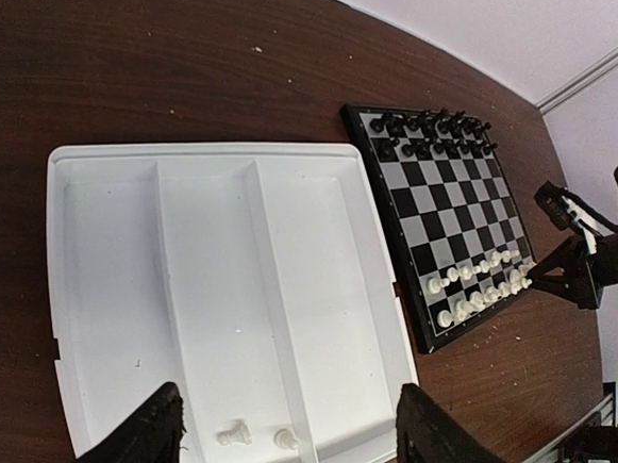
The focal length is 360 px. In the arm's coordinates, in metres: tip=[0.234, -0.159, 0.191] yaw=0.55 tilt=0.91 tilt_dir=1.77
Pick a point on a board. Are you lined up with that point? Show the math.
Board: at (446, 207)
Spot straight below the gripper: (194, 377)
Error right in the picture ≈ 0.271 m
Error up in the picture ≈ 0.183 m
Picture right, in the arm's axes = (cos(yaw), sin(yaw)) = (cos(0.55), sin(0.55)) = (0.853, 0.523)
Picture up, in the arm's axes = (-sin(yaw), cos(yaw)) = (-0.523, 0.853)
Move = error right × picture right + error up × picture up = 0.271 × (0.853, 0.523) + 0.183 × (-0.523, 0.853) = (0.135, 0.298) m
Target = tip + move = (0.234, -0.159) + (0.135, 0.298) = (0.369, 0.139) m
Distance to move = √(0.135² + 0.298²) = 0.327 m
Lined up (within 0.02 m)? 0.327 ≥ 0.02, so no
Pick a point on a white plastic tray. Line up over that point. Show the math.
White plastic tray: at (224, 270)
Spot straight below the gripper: (194, 377)
Error right in the picture ≈ 0.019 m
Error up in the picture ≈ 0.086 m
Picture right, in the arm's axes = (cos(yaw), sin(yaw)) = (cos(0.55), sin(0.55)) = (0.853, 0.523)
Picture up, in the arm's axes = (-sin(yaw), cos(yaw)) = (-0.523, 0.853)
Move = error right × picture right + error up × picture up = 0.019 × (0.853, 0.523) + 0.086 × (-0.523, 0.853) = (-0.029, 0.083) m
Target = tip + move = (0.234, -0.159) + (-0.029, 0.083) = (0.205, -0.076) m
Distance to move = √((-0.029)² + 0.083²) = 0.088 m
Lined up before the move (within 0.02 m)? 0.088 ≥ 0.02, so no
